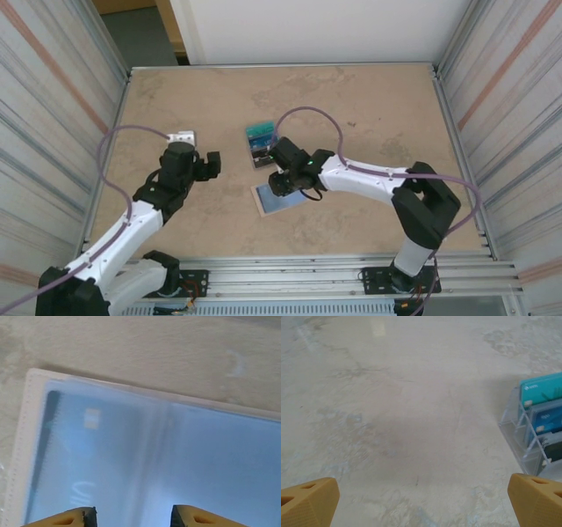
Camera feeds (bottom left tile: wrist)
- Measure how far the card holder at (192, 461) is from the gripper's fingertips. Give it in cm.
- approx. 6.2 cm
